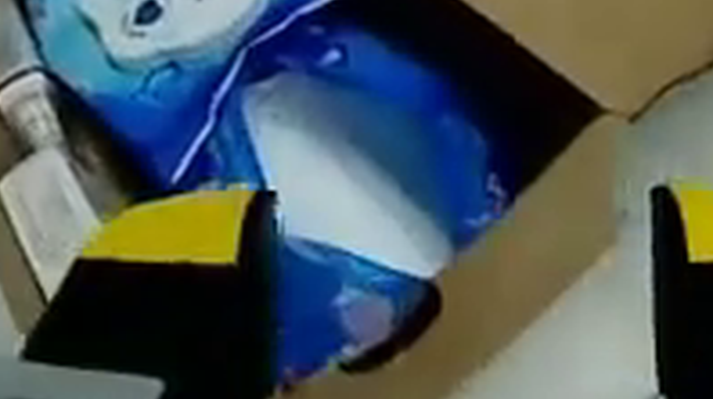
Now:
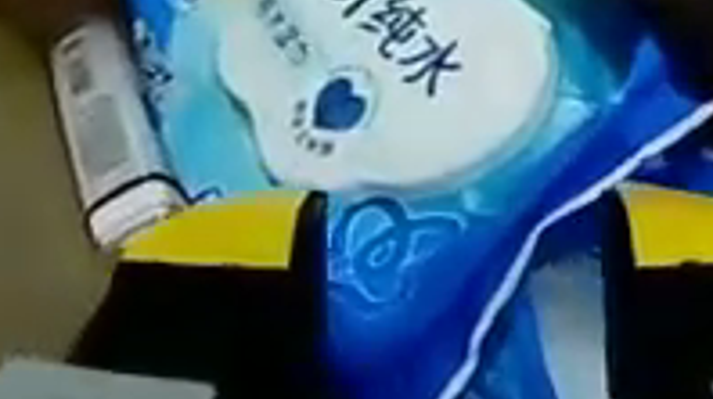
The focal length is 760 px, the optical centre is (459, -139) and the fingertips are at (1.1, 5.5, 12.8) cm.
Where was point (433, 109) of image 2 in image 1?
[199, 9]
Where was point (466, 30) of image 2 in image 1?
out of view
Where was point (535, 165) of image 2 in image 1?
[246, 29]
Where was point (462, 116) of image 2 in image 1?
[214, 12]
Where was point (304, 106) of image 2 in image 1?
[128, 15]
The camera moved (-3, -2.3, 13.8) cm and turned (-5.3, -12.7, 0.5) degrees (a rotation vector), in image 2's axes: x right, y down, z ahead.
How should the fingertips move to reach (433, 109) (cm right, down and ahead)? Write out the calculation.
Match in image 1: (199, 9)
Lens distortion: noticeable, but triangulation still works here
With the camera's turn undone = (199, 9) rotated by (5.3, 12.7, -0.5) degrees = (380, -67)
Shift in y = -67 - 109 = -176 px
Pixels from centre = -67 - (-139) = 72 px
Depth = (focal length * move down - pixels from centre * move ahead) / shift = (760 * (-2.3) - 72 * 13.8) / (-176) = (-1748 - 993.6) / (-176) = -2741.6 / (-176) = 15.6 cm
Right of the camera: about -0.5 cm
Down from the camera: about 5.3 cm
Offset = (right, down, depth) - fingertips = (-0.5, 5.3, 15.6) - (1.1, 5.5, 12.8) = (-1.6, -0.2, 2.8) cm
Between the fingers? no
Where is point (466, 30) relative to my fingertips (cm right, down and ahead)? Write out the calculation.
Match in image 1: out of view, so can't triangulate
Depth: about 17.3 cm
Right of the camera = (x - centre x) * depth / focal length = (466 - 459) * 17.3 / 760 = 0.2 cm
Down from the camera = (y - centre y) * depth / focal length = (30 - (-139)) * 17.3 / 760 = 3.8 cm
Offset = (right, down, depth) - fingertips = (0.2, 3.8, 17.3) - (1.1, 5.5, 12.8) = (-0.9, -1.7, 4.5) cm
Between the fingers? no
